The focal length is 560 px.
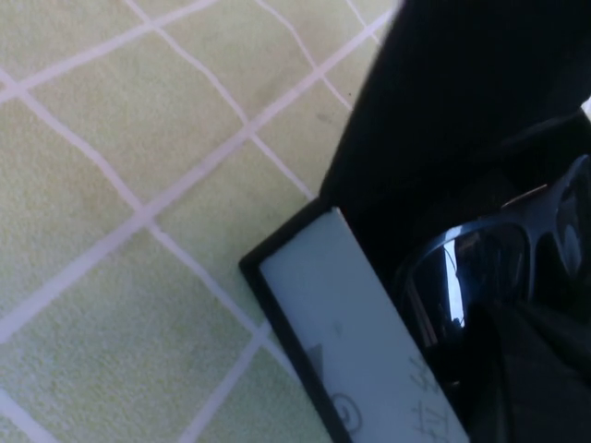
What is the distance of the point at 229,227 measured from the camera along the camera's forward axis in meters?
0.143

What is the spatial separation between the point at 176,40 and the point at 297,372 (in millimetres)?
99

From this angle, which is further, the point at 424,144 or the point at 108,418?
the point at 424,144

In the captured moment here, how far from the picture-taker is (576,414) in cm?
7.4

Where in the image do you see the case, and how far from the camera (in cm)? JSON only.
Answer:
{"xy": [342, 342], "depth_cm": 12.7}

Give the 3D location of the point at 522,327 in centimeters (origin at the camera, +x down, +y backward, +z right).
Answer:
(1.7, -9.9, 4.1)

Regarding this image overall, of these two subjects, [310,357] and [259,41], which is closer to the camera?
[310,357]

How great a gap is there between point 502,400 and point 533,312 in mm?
35

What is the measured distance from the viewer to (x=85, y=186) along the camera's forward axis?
0.404 feet

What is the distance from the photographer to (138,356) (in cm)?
11.5

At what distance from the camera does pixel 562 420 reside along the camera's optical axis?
0.072 meters

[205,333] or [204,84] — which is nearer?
[205,333]

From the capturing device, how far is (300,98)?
0.183m

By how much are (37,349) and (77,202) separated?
3.2 centimetres

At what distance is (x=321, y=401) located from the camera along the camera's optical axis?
0.132m

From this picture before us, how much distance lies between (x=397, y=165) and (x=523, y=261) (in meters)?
0.046

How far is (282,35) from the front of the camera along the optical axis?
191 mm

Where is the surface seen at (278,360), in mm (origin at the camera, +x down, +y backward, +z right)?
(32, -134, -3)
